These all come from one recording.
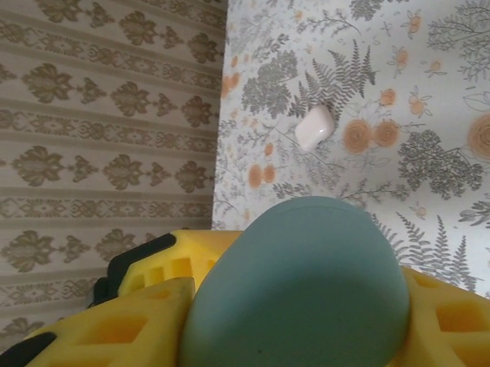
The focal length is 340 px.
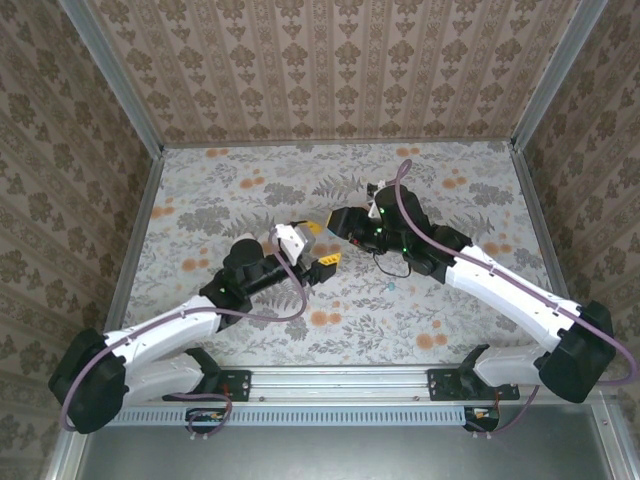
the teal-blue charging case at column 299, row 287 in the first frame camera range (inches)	3
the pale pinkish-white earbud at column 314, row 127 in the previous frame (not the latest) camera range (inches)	17
